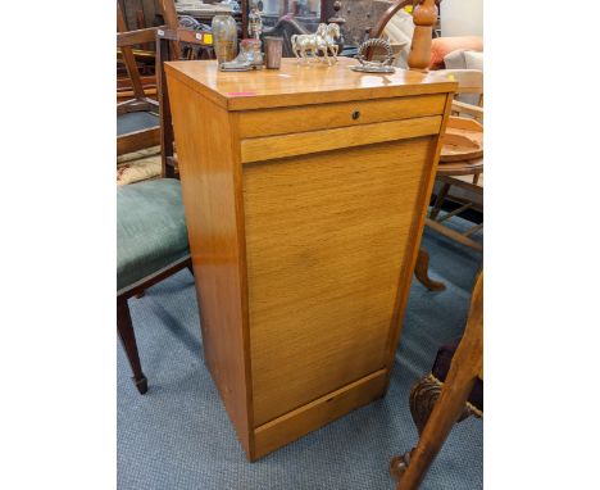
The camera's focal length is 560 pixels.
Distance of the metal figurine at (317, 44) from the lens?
1.38 m
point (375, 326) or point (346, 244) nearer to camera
point (346, 244)
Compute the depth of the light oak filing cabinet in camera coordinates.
1.22 m
